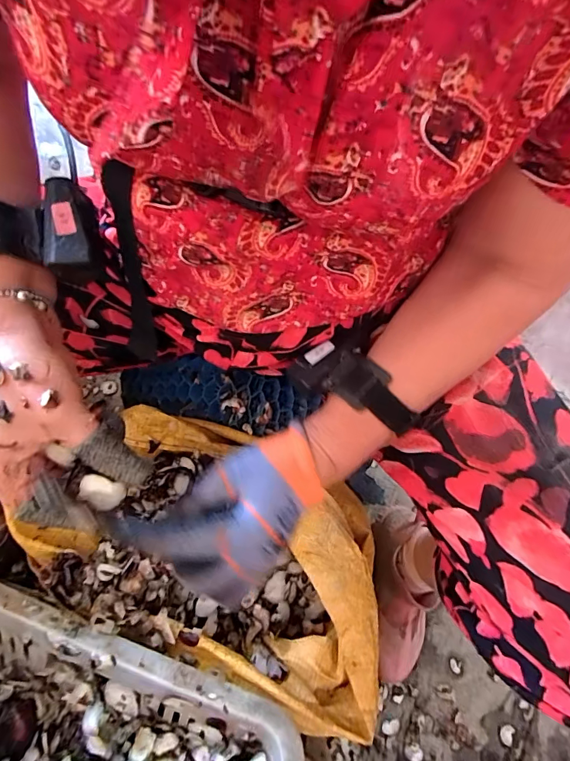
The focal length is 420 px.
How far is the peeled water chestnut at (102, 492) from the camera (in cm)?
26.6
